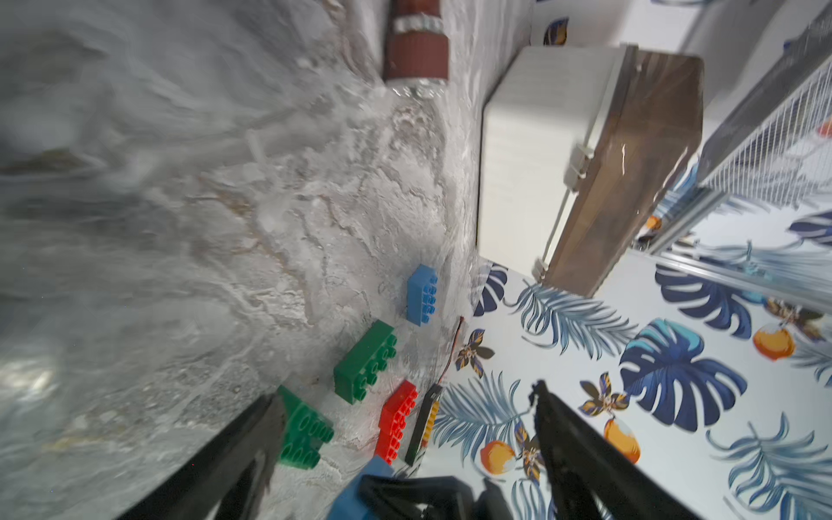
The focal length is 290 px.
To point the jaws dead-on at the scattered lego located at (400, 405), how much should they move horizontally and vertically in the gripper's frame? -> left: 0.012 metres / down: 0.261 metres
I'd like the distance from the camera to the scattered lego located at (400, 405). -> 0.384 metres
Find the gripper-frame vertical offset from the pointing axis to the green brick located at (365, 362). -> down: 0.105 metres
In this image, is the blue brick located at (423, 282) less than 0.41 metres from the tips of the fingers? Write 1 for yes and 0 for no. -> 1
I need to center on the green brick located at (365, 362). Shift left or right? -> left
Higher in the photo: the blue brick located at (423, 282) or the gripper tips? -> the blue brick located at (423, 282)
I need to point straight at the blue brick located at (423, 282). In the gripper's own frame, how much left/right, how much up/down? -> right: 0.015 metres / down: 0.090 metres
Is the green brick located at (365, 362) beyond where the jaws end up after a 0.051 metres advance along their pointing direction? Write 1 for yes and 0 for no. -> 1
